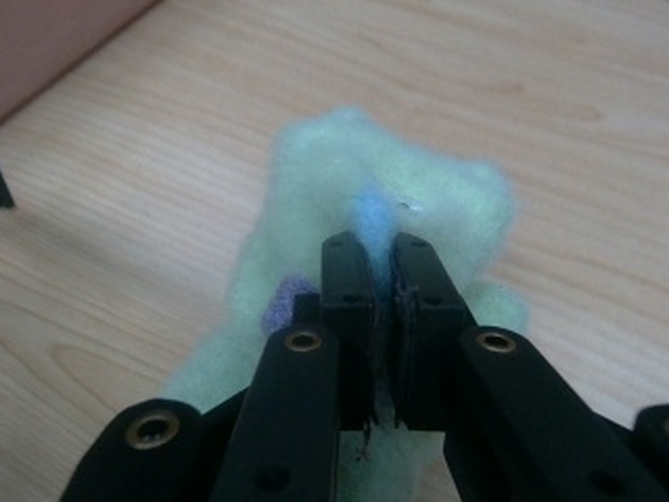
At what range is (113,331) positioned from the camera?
16.4 centimetres

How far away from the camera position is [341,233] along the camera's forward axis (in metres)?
0.100

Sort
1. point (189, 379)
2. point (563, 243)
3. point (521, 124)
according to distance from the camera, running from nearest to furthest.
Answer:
1. point (189, 379)
2. point (563, 243)
3. point (521, 124)

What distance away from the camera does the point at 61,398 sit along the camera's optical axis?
0.151 metres

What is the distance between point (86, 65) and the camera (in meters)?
0.242

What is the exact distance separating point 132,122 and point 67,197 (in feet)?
0.166

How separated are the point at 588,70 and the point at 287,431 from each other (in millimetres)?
285

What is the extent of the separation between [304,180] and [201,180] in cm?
11.1

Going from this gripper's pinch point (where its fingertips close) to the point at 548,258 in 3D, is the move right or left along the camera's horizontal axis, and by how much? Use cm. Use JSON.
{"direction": "right", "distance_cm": 8.2}

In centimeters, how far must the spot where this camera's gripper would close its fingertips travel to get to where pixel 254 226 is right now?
9.1

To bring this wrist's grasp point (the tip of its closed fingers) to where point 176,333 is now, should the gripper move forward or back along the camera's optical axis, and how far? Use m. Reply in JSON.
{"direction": "forward", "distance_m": 0.053}

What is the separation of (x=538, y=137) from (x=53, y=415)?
239 millimetres

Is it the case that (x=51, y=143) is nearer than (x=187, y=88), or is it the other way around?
(x=51, y=143)

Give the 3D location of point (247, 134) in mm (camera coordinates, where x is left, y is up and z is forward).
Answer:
(42, 56, 220)

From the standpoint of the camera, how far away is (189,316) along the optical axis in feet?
0.555

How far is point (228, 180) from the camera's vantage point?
0.670ft

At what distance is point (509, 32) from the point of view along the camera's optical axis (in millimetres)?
276

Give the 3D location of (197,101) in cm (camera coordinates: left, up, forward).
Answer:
(7.0, 7.7, 23.1)

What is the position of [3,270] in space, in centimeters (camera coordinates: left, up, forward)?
(13.0, -0.8, 17.5)

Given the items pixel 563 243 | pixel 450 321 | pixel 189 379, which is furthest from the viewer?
pixel 563 243

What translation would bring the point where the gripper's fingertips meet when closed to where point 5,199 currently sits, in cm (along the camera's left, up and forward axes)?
(9.4, 2.0, 0.5)

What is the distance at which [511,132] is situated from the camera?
0.753ft

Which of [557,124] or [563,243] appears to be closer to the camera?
[563,243]

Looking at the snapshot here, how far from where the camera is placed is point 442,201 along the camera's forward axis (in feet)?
0.341

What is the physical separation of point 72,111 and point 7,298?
0.338 ft

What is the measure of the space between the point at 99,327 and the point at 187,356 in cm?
3.6
